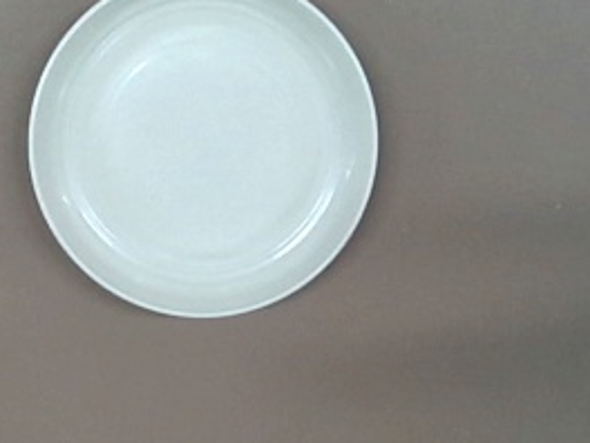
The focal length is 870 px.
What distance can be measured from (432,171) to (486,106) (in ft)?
0.16

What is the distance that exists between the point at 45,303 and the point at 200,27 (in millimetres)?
191

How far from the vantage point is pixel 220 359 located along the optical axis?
543mm

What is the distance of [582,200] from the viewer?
54.6 cm

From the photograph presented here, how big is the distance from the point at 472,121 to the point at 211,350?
0.21 meters

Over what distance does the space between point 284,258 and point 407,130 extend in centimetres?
10.4

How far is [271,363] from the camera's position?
0.55 metres

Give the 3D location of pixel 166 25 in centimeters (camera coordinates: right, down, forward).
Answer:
(-7.4, -11.1, 49.3)

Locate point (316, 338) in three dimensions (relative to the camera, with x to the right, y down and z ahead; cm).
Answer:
(1.2, 7.4, 54.6)

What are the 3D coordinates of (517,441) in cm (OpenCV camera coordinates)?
(14.3, 14.3, 57.5)

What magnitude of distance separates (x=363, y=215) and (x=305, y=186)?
41 mm

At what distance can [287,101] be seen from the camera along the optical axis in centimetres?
51.1

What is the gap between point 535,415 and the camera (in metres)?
0.57

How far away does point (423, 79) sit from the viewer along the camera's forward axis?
20.54 inches

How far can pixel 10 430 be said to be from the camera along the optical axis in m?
0.54

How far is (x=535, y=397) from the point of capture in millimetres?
570

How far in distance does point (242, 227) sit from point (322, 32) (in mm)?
122

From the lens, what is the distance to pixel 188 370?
0.54m
